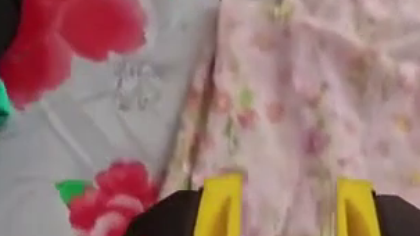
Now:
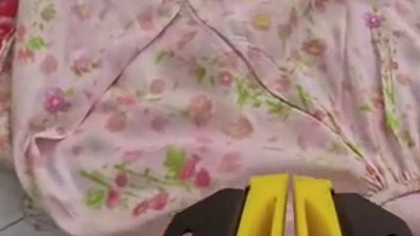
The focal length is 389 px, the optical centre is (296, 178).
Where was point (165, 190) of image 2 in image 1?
out of view
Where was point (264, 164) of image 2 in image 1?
out of view
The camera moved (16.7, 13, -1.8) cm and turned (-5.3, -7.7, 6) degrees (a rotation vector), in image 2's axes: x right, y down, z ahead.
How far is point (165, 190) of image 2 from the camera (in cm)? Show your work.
Match in image 1: out of view, so can't triangulate
Depth by eye ≈ 24.2 cm
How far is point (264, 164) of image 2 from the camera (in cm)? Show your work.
Match in image 1: out of view, so can't triangulate
Depth by eye ≈ 26.4 cm
